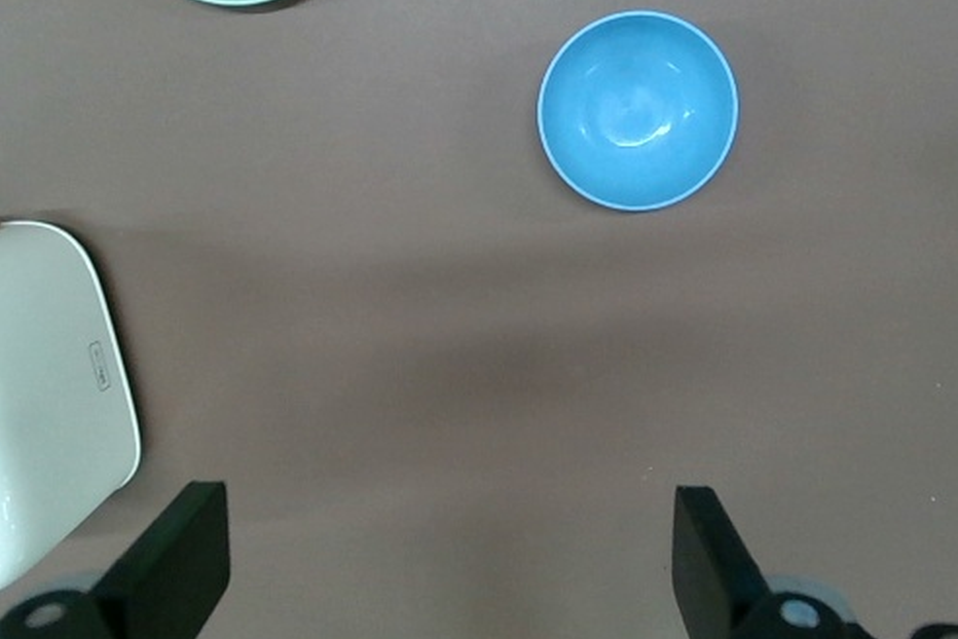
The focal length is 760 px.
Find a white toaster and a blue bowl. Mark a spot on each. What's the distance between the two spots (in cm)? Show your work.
White toaster: pixel (4, 421), depth: about 46.3 cm
Blue bowl: pixel (637, 96), depth: about 54.7 cm
Difference in the image plane: about 45.9 cm
Depth difference = 54.7 - 46.3 = 8.4 cm
Straight-line distance = sqrt(difference in the image plane^2 + depth difference^2) = sqrt(45.9^2 + 8.4^2) = 46.7 cm
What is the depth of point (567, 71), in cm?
53.0
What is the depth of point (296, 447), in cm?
61.7
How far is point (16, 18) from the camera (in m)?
0.56
